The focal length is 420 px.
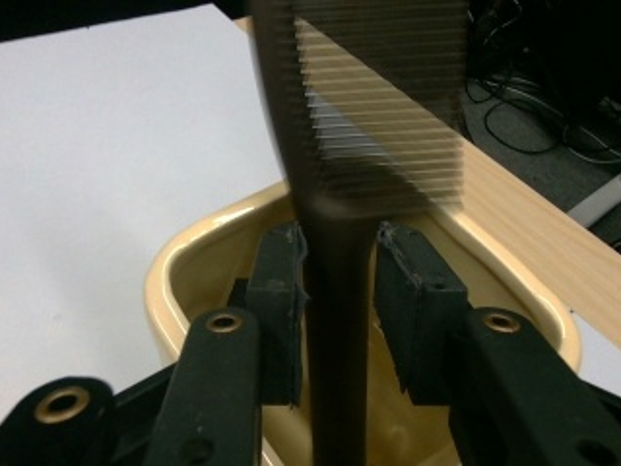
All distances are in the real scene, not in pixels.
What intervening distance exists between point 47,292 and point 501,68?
6.319ft

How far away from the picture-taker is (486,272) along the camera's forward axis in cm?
11.2

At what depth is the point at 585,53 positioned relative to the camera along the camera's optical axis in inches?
52.42

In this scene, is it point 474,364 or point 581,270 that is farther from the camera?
point 581,270

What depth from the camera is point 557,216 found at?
1.035ft

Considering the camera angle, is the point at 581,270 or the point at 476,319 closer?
the point at 476,319

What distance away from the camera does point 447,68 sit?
0.300ft

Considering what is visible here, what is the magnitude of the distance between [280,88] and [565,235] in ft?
0.943

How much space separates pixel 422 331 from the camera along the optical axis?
0.241 feet

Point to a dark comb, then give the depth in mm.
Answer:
(379,88), 90 mm

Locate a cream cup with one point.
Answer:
(185, 253)

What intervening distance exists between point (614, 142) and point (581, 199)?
1.202 feet

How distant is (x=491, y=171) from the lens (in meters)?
0.338

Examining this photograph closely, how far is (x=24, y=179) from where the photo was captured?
0.803 ft

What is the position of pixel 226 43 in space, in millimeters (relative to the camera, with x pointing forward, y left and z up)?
(372, 75, 168)

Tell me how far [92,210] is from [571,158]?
1.610 metres

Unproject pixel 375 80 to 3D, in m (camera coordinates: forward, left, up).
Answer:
(0.090, -0.014, 0.033)

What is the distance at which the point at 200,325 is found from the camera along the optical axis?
0.068 m

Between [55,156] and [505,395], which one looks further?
[55,156]
